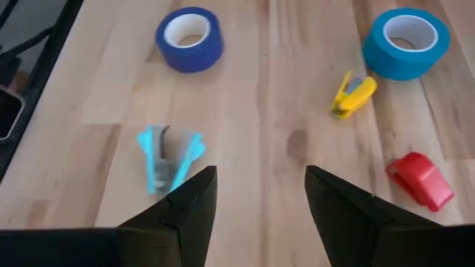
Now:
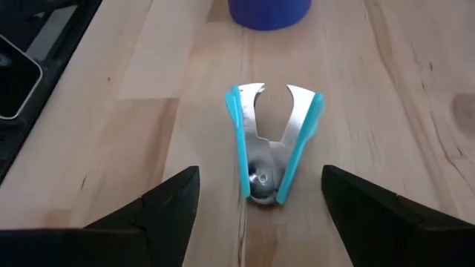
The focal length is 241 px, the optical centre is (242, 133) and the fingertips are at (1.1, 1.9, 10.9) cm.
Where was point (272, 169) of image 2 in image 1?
[167, 178]
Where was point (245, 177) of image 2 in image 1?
[151, 183]
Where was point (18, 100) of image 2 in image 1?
[8, 125]
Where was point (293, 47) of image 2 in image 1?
[204, 87]
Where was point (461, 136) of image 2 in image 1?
[286, 159]
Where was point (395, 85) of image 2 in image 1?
[260, 122]
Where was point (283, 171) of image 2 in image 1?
[172, 180]
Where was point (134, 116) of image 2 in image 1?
[91, 137]
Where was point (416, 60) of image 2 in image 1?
[278, 104]
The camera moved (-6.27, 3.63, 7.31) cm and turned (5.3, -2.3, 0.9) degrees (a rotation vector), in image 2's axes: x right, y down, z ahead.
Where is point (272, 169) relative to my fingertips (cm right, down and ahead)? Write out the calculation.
In image 1: (167, 178)
Lens distortion: small
Corrected for the turn = (167, 178) rotated by (-5.3, 2.3, -0.9) degrees = (177, 202)
Parallax in x = 177 - 272 = -95 px
Pixels from centre = 177 - 242 = -65 px
Depth = (focal length * move right - pixels from centre * move ahead) / parallax = (241 * (-6.27) - (-65) * 7.31) / (-95) = (-1511.07 - (-475.15)) / (-95) = -1035.92 / (-95) = 10.9 cm
Right of the camera = (x - centre x) * depth / focal length = (272 - 242) * 10.9 / 241 = 1.4 cm
Down from the camera = (y - centre y) * depth / focal length = (169 - 133) * 10.9 / 241 = 1.6 cm
Offset = (right, down, depth) - fingertips = (1.4, 1.6, 10.9) - (1.1, 1.9, 10.9) = (0.3, -0.3, 0.0) cm
Is that point where the fingertips would close? yes
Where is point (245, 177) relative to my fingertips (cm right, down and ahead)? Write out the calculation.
In image 1: (151, 183)
Lens distortion: small
Corrected for the turn = (151, 183) rotated by (-5.3, 2.3, -0.9) degrees = (161, 207)
Parallax in x = 161 - 245 = -84 px
Pixels from centre = 161 - 242 = -81 px
Depth = (focal length * move right - pixels from centre * move ahead) / parallax = (241 * (-6.27) - (-81) * 7.31) / (-84) = (-1511.07 - (-592.11)) / (-84) = -918.96 / (-84) = 10.9 cm
Right of the camera = (x - centre x) * depth / focal length = (245 - 242) * 10.9 / 241 = 0.1 cm
Down from the camera = (y - centre y) * depth / focal length = (177 - 133) * 10.9 / 241 = 2.0 cm
Offset = (right, down, depth) - fingertips = (0.1, 2.0, 10.9) - (1.1, 1.9, 10.9) = (-1.0, 0.1, 0.0) cm
Is that point where the fingertips would close? yes
